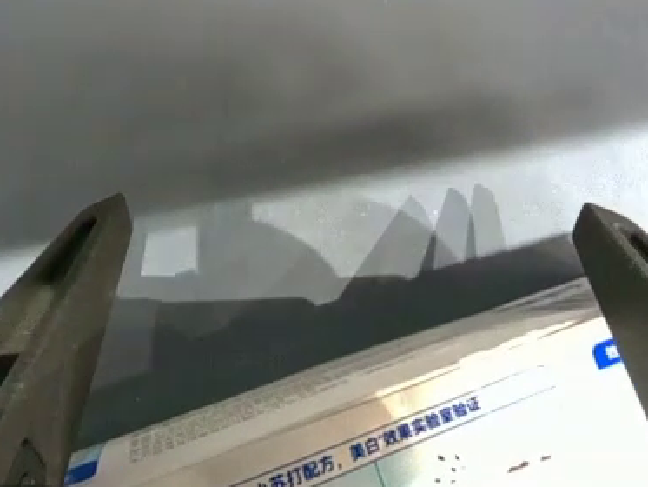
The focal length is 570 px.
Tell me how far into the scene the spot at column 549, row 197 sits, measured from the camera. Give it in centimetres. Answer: ~17.8 cm
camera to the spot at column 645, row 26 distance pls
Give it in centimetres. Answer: ~19.8 cm
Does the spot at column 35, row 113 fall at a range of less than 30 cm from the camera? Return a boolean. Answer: true
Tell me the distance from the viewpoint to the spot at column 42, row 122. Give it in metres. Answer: ~0.144 m
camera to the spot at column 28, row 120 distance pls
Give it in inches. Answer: ~5.6 in
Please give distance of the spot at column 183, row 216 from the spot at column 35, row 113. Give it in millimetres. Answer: ~45 mm
